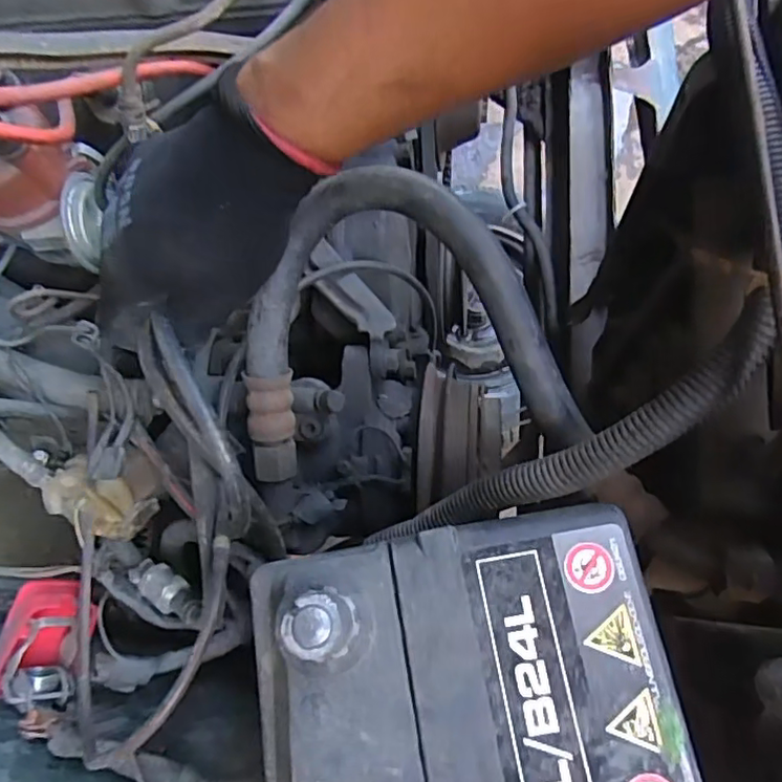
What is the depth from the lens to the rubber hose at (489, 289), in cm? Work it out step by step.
Edges: (247, 431), (590, 431)
Real size across the line of sight: about 18.5 cm
Apparent size = 590 - 247 = 343 px
Focal length: about 620 px
Depth = focal length * real size / apparent size = 620 * 18.5 / 343 = 33.4 cm
